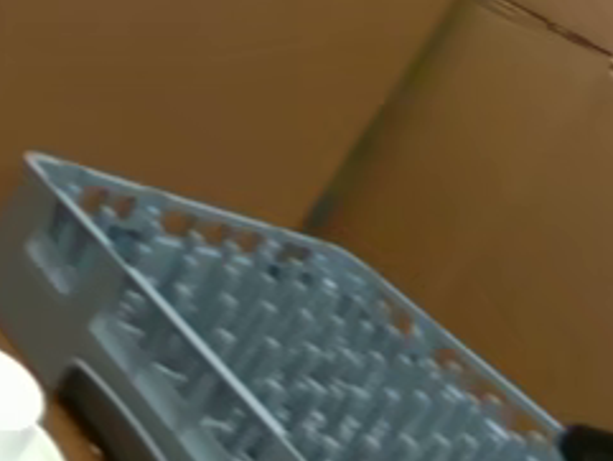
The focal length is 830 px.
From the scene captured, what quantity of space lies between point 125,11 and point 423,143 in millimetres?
477

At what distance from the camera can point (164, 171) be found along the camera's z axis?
2.868 ft

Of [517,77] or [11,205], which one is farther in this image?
[517,77]

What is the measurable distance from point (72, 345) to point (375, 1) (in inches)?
22.67

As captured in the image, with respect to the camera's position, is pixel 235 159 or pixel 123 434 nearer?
pixel 123 434

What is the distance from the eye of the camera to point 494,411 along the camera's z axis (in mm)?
808

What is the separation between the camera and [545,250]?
0.98 meters

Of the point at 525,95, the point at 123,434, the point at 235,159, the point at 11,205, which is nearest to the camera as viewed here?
the point at 123,434

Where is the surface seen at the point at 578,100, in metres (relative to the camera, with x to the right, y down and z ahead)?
(0.309, -0.149, 0.983)

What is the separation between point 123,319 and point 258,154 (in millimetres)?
461

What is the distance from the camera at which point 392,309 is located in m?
0.91

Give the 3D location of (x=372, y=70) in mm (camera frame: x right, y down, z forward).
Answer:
(77, -194, 1017)

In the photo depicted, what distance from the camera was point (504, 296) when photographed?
1.00 meters

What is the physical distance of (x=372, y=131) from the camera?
1.12 metres

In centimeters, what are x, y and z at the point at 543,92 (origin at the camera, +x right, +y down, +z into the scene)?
(27.5, -16.1, 100.5)

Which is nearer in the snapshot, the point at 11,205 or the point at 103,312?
the point at 103,312

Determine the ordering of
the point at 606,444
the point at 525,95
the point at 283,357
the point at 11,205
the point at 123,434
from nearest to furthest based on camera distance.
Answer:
the point at 606,444, the point at 123,434, the point at 11,205, the point at 283,357, the point at 525,95

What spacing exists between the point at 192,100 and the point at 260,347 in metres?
0.28

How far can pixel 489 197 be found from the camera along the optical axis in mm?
1027

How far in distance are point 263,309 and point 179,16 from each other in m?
0.28

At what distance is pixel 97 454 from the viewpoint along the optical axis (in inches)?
20.08

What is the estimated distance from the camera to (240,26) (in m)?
0.83

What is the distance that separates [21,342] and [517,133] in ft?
2.19
